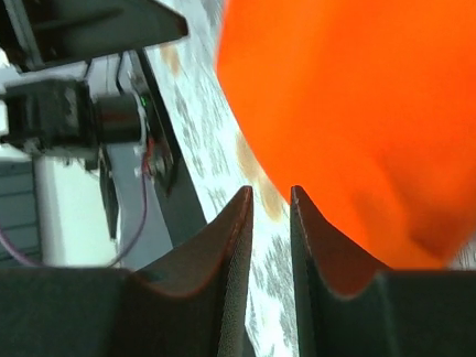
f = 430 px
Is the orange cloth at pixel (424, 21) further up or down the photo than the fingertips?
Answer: up
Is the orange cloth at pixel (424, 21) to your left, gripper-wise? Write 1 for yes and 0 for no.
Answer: 0
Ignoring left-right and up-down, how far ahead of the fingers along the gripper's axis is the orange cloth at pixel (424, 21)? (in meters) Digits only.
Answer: 0.039
